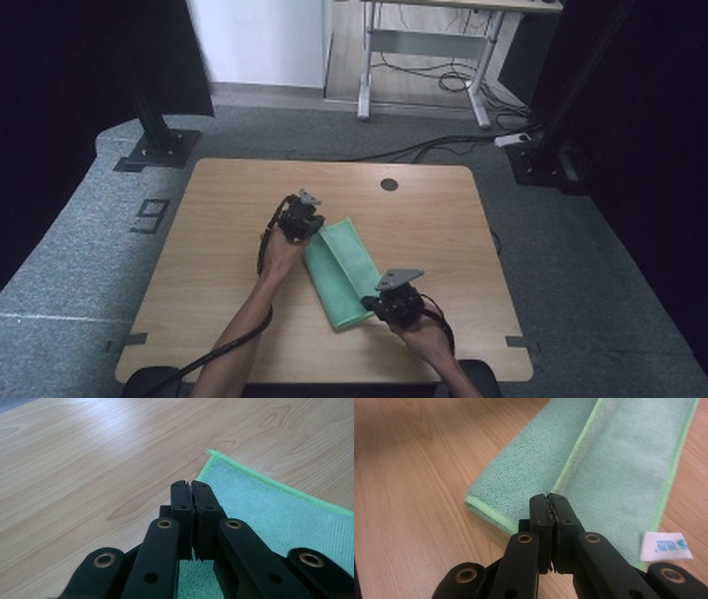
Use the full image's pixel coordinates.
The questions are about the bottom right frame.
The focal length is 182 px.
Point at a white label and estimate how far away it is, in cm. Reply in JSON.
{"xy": [666, 546], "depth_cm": 14.0}
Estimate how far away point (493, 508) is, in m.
0.143
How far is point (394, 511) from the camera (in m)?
0.166
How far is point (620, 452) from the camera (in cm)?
18.0
